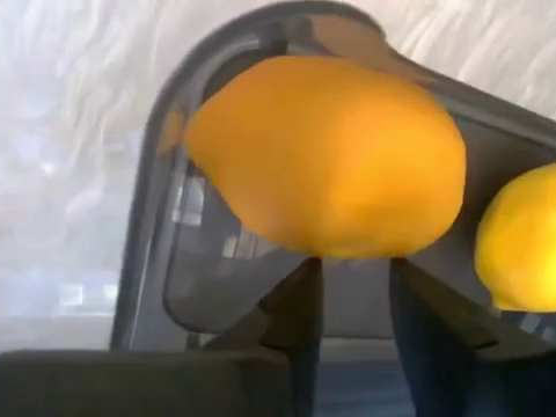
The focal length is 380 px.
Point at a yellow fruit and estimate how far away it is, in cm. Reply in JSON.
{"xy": [324, 144], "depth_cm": 8.4}
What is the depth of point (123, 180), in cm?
12.6
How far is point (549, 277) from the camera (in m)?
0.141
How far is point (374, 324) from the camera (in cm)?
19.7
